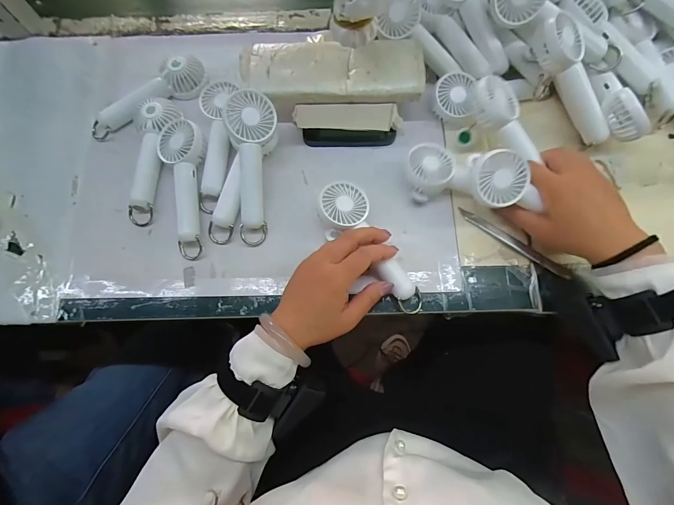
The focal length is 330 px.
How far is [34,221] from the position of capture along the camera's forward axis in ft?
1.300

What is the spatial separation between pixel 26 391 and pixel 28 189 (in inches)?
19.46

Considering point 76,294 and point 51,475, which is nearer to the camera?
point 76,294

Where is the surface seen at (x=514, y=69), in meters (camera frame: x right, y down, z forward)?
(0.223, -0.231, 0.417)

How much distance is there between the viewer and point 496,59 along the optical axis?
40.6 centimetres

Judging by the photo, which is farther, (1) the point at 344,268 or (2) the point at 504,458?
(2) the point at 504,458

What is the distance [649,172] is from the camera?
396mm

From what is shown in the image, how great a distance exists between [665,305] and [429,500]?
0.249 meters

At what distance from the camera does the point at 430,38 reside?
0.409m

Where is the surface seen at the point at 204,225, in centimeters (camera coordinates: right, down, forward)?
(-15.5, -3.1, 38.7)

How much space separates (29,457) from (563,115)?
33.13 inches

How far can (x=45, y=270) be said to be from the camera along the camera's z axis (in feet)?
1.251

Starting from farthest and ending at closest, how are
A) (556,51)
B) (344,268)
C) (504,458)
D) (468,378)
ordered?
(468,378)
(504,458)
(556,51)
(344,268)

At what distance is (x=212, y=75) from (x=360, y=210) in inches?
11.21

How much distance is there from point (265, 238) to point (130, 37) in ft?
1.258

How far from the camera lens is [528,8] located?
1.229 feet

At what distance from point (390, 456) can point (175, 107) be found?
45.5cm

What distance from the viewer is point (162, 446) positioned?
0.317 metres

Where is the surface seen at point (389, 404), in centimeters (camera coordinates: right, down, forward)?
(9.8, 28.5, 62.0)

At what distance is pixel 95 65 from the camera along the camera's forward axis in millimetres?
484

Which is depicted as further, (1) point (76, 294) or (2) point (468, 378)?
(2) point (468, 378)

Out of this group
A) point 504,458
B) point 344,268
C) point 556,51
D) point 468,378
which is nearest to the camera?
point 344,268

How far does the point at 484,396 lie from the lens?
501 mm
